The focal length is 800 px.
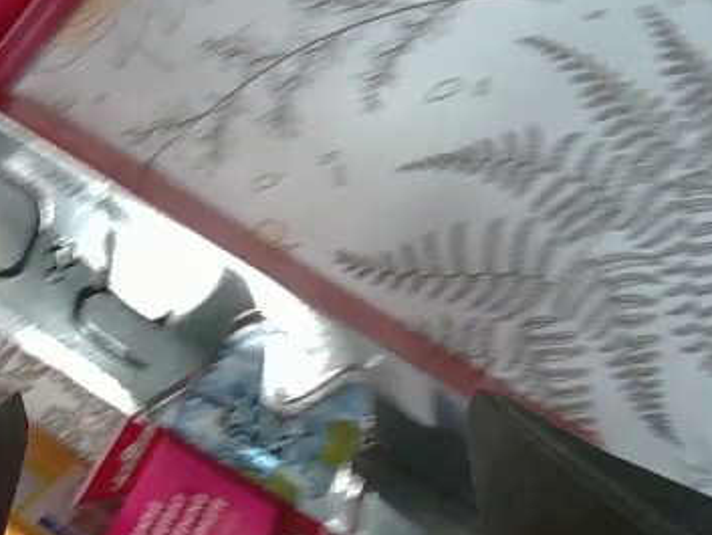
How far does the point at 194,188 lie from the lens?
0.711ft

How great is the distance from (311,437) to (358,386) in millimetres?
16

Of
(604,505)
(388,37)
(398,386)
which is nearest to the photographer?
(604,505)

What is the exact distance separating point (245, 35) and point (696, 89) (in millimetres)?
113

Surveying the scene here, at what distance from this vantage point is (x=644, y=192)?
0.21 metres

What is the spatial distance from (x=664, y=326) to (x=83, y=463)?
0.541ft

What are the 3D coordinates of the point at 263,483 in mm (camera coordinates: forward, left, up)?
(186, 22, -51)

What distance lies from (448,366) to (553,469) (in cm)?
10.8

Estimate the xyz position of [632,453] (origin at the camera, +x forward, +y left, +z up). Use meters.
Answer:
(0.218, -0.073, -0.049)

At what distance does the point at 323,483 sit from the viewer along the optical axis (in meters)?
0.18

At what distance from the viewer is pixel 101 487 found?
204 mm

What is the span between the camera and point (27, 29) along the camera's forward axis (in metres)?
0.20

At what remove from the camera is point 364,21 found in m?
0.21

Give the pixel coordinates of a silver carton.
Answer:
(150,299)

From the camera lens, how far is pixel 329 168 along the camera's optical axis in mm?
214

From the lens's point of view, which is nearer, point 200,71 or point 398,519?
point 398,519

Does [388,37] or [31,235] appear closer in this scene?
[31,235]

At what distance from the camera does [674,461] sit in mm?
218
